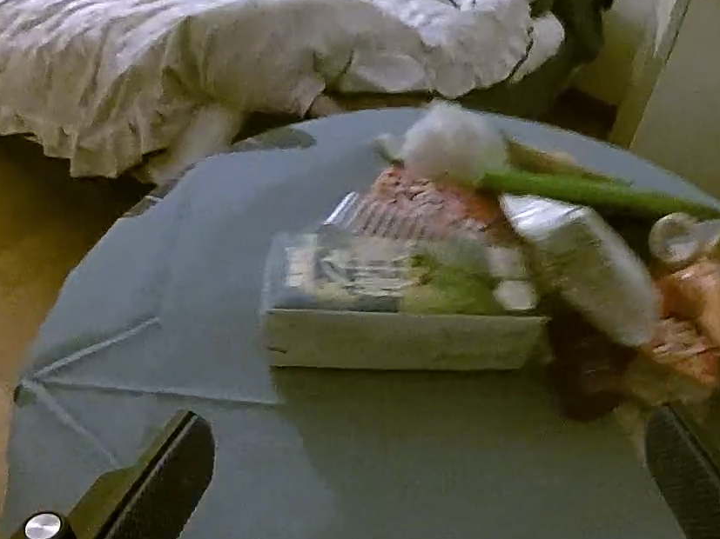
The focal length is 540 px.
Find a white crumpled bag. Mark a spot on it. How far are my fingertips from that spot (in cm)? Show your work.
Where the fingertips would meet: pixel (429, 402), depth ≈ 13.1 cm
White crumpled bag: pixel (587, 266), depth ≈ 21.5 cm
Ahead = object depth - fingertip depth = 21.5 - 13.1 = 8.4 cm
Right of the fingertips ≈ 6.5 cm
Down from the fingertips ≈ -3.3 cm
Total distance = sqrt(ahead^2 + right^2 + down^2) = sqrt(8.4^2 + 6.5^2 + (-3.3)^2) = 11.1 cm
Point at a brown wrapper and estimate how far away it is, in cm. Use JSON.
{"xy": [600, 370], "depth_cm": 23.8}
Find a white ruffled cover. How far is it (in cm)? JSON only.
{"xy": [199, 14], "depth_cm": 52.7}
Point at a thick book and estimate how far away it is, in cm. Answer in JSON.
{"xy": [400, 301], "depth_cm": 21.4}
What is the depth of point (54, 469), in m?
0.16
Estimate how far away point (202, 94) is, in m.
0.57
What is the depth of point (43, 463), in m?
0.16
